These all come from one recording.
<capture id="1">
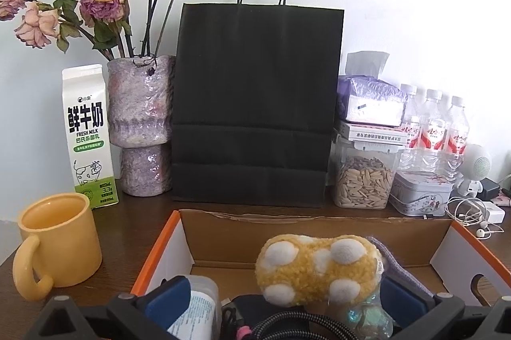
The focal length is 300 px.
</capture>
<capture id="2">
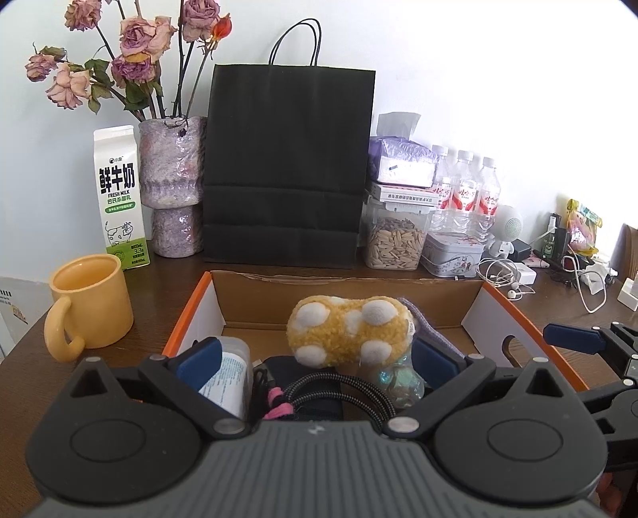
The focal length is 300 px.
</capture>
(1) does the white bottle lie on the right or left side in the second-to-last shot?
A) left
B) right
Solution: B
